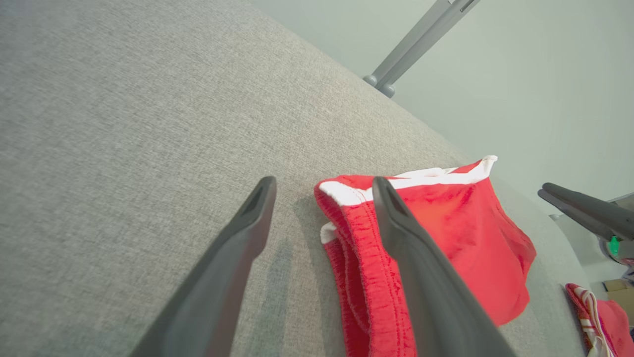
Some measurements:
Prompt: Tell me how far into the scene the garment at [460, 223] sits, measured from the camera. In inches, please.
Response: 9.1 inches.

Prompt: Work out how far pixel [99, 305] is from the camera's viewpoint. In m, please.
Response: 0.104 metres.

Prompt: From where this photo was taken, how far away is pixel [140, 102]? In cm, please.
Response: 15.5 centimetres.

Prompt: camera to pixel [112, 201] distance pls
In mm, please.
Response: 124 millimetres.

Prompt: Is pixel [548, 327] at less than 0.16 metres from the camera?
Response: Nope.

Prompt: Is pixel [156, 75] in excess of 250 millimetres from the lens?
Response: Nope.

